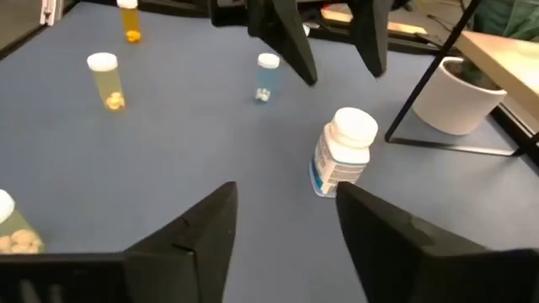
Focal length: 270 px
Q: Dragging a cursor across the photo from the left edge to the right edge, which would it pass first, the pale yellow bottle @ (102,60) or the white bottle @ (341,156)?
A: The pale yellow bottle
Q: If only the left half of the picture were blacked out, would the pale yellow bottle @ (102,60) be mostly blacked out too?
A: Yes
